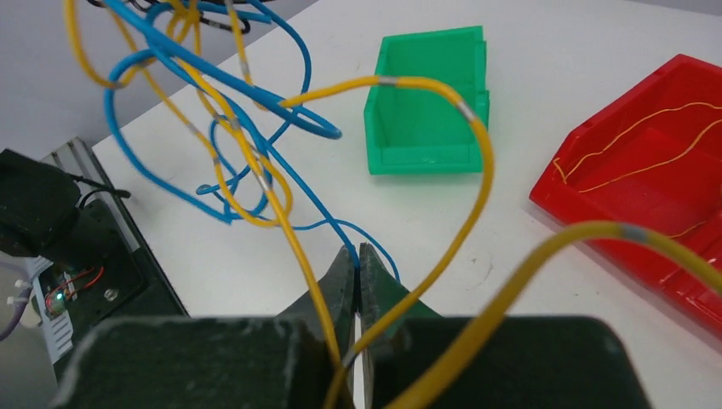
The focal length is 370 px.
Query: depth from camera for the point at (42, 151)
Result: About 62 cm.
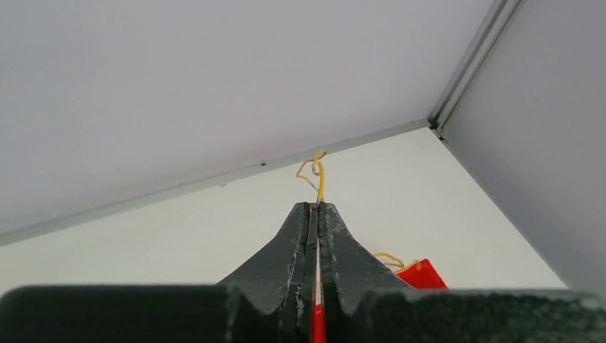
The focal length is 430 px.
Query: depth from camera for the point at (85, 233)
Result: About 54 cm.
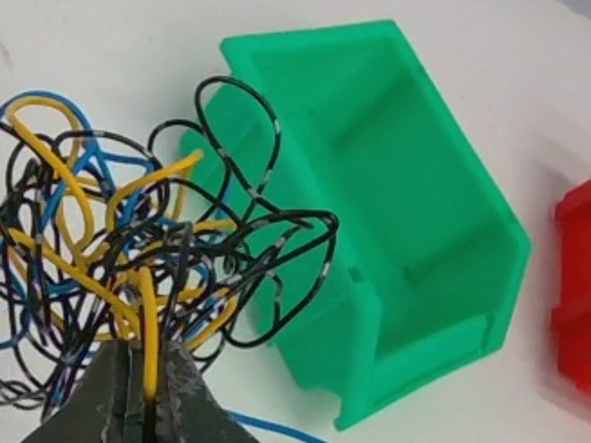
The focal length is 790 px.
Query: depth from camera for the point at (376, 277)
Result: About 45 cm.
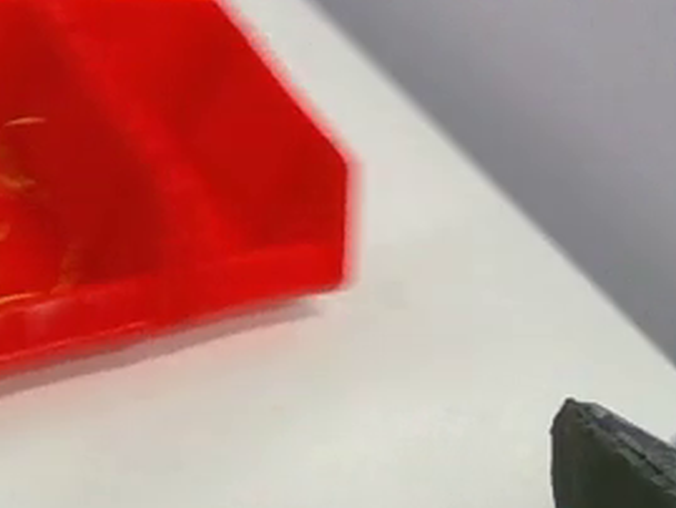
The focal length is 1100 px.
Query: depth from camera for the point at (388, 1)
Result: About 87 cm.
